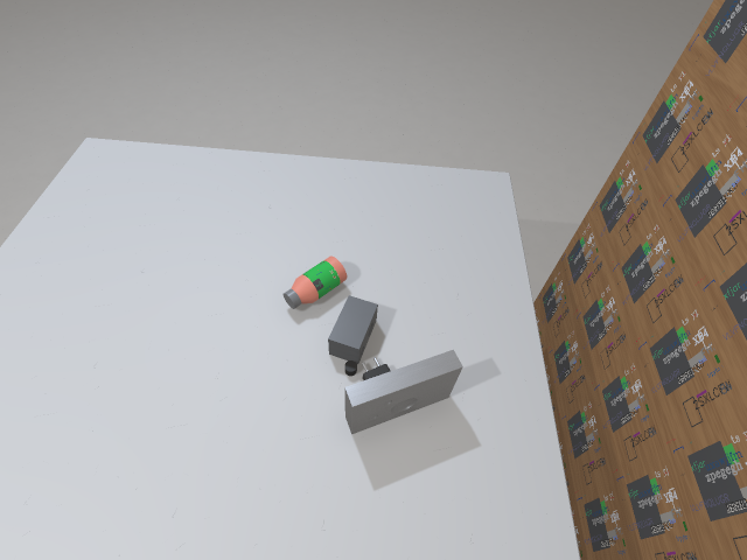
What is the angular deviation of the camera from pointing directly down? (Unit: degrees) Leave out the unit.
37
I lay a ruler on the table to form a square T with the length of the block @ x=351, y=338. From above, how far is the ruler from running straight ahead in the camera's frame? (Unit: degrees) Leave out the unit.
71
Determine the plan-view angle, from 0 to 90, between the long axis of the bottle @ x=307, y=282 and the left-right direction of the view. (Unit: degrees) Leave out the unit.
43
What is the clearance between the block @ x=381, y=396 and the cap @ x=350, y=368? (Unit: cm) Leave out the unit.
5.3
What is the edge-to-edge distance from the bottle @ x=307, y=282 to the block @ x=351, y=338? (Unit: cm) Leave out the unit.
4.1
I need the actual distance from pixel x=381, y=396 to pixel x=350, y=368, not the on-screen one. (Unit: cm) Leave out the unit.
11.9
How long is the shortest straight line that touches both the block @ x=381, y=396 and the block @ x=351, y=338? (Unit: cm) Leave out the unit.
6.8
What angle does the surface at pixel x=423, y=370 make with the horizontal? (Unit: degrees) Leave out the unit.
0
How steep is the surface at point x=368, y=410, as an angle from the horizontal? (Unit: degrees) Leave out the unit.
89
